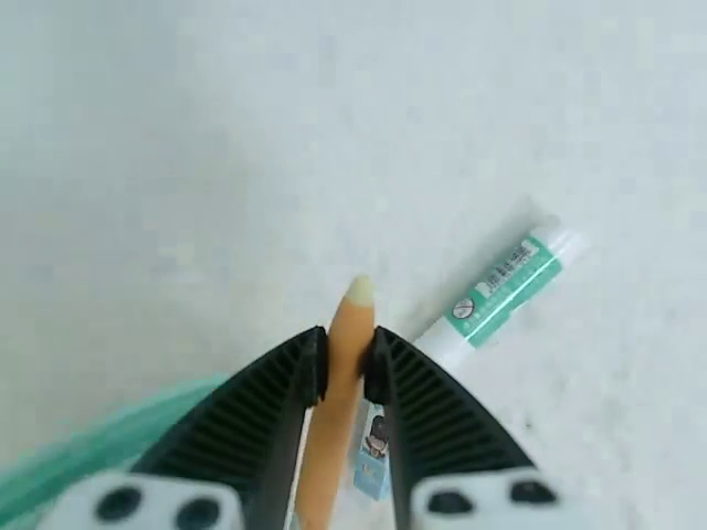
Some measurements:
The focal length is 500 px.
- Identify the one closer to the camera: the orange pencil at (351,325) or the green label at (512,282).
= orange pencil
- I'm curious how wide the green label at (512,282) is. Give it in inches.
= 0.8
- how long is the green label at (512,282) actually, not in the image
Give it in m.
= 0.051
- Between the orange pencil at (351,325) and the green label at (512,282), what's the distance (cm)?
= 11.0
